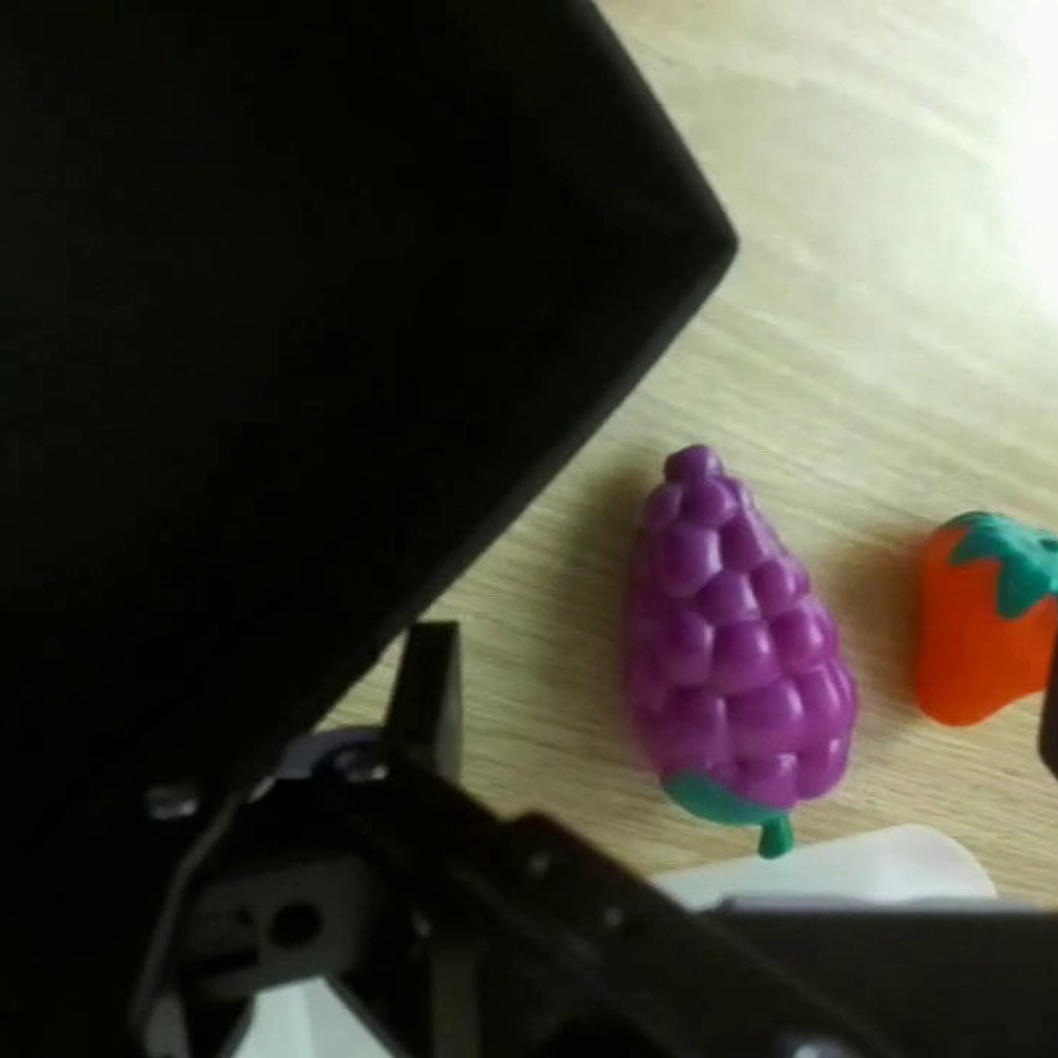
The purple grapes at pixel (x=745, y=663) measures 4.4cm across.
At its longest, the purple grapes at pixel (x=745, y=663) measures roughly 6.5cm.
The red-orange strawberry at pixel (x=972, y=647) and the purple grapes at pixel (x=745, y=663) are 6.4cm apart.
